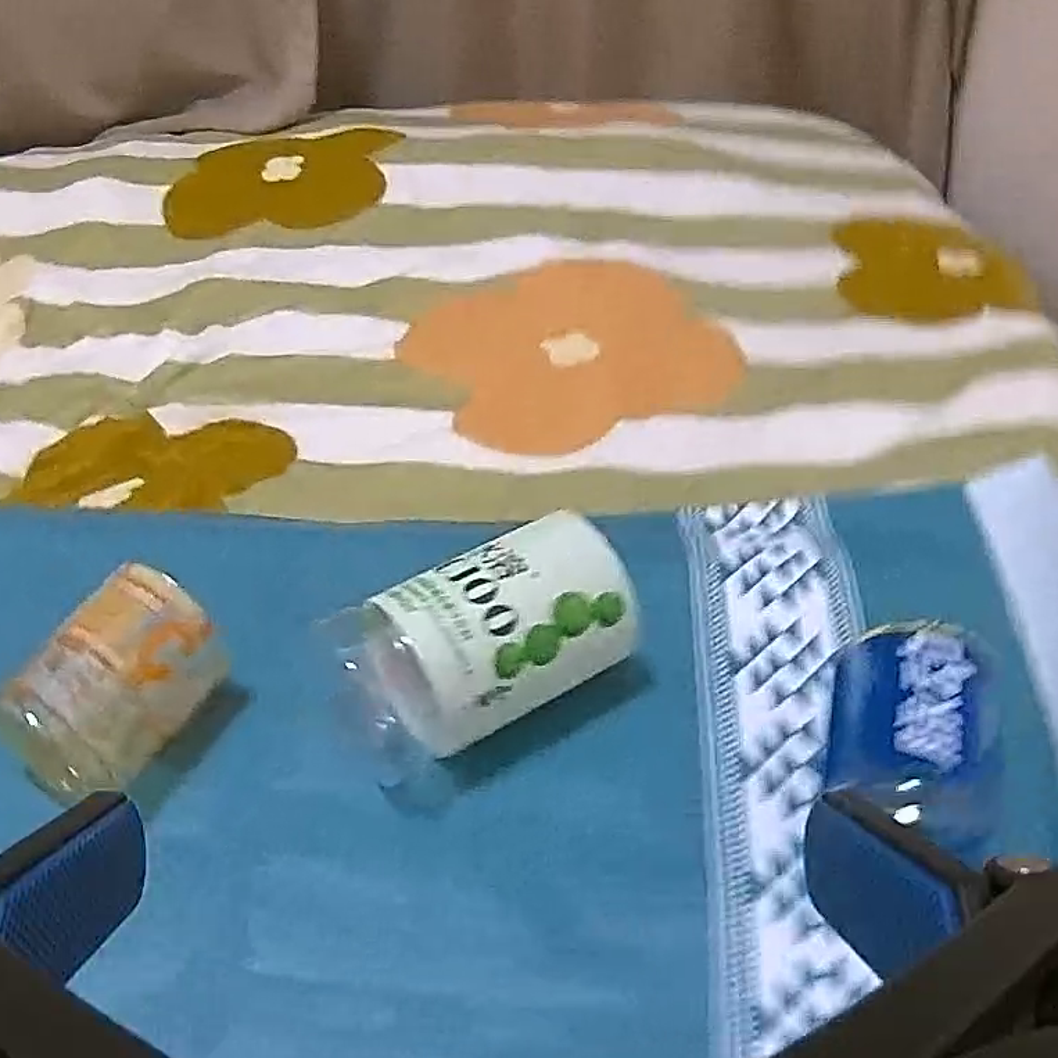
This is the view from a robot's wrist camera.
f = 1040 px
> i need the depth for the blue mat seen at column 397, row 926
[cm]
~33.1 centimeters
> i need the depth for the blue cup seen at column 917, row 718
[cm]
~30.5 centimeters
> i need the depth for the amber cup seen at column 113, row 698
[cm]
~34.2 centimeters
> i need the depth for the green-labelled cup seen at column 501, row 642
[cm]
~34.7 centimeters
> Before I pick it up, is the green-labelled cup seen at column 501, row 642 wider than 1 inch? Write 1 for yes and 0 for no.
1
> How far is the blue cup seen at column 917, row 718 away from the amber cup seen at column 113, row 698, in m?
~0.269 meters
